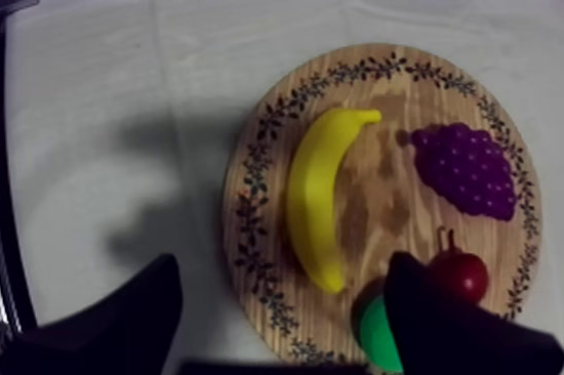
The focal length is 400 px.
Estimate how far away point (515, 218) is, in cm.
34.4
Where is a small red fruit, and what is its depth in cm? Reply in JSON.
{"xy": [459, 276], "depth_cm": 28.9}
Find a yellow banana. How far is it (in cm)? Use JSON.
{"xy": [318, 196], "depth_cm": 26.8}
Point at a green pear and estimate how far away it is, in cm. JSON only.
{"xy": [378, 333], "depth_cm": 26.5}
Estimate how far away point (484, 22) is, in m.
0.368
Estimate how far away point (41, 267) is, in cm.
25.3
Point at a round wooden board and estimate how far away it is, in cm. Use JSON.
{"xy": [251, 196], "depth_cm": 28.7}
